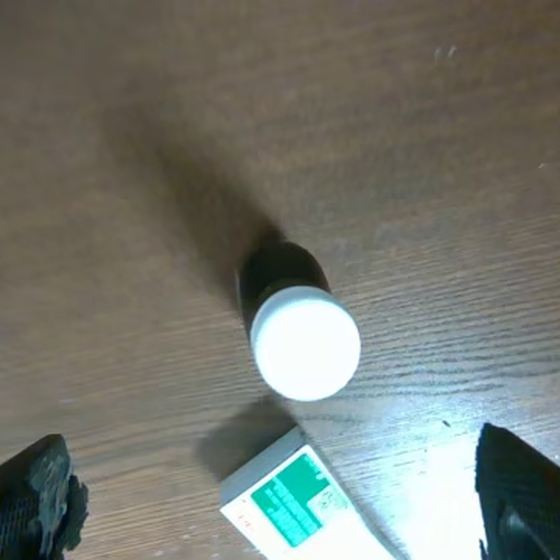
- Planning a pinch grasp: is the white cap narrower than the 2 in finger gap? True or false?
= true
- Looking at this photo, what's the depth of the white cap? Report lengths in inches. Round it. Just the number.
= 5
